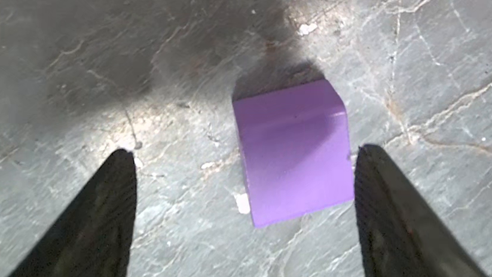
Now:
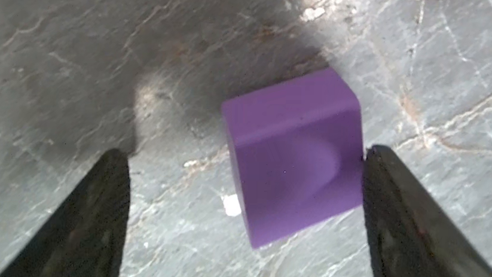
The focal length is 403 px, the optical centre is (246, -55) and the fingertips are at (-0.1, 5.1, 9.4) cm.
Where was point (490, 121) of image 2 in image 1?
[464, 118]
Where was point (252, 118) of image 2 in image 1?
[255, 119]
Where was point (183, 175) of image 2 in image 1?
[201, 176]
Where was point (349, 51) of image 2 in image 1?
[339, 60]
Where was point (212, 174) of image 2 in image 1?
[226, 175]
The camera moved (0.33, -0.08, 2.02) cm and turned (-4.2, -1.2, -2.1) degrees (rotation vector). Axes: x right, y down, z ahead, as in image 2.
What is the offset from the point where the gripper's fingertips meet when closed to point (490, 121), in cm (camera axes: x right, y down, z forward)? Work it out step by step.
Same point in image 1: (464, 118)
Lens distortion: small
Corrected for the turn = (464, 118) rotated by (4.2, 1.2, 2.1) degrees = (463, 94)
Parallax in x = 463 - 490 = -27 px
Pixels from centre = 463 - 246 = 217 px
Depth = (focal length × move right - pixels from centre × move ahead) / parallax = (403 × 0.33 - 217 × 2.02) / (-27) = (132.99 - 438.34) / (-27) = -305.35 / (-27) = 11.3 cm
Right of the camera ≈ 6.8 cm
Down from the camera ≈ 4.6 cm
From the fingertips = (right, down, depth) - fingertips = (6.8, 4.6, 11.3) - (-0.1, 5.1, 9.4) = (6.9, -0.5, 1.9) cm
Between the fingers? no
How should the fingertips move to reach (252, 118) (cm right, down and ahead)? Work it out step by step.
Same point in image 1: (255, 119)
Lens distortion: small
Corrected for the turn = (255, 119) rotated by (4.2, 1.2, 2.1) degrees = (257, 85)
Parallax in y = 85 - 118 = -33 px
Pixels from centre = 85 - (-55) = 140 px
Depth = (focal length × move down - pixels from centre × move ahead) / parallax = (403 × (-0.08) - 140 × 2.02) / (-33) = (-32.24 - 282.8) / (-33) = -315.04 / (-33) = 9.5 cm
Right of the camera ≈ 0.1 cm
Down from the camera ≈ 3.8 cm
From the fingertips = (right, down, depth) - fingertips = (0.1, 3.8, 9.5) - (-0.1, 5.1, 9.4) = (0.2, -1.3, 0.1) cm
Between the fingers? maybe
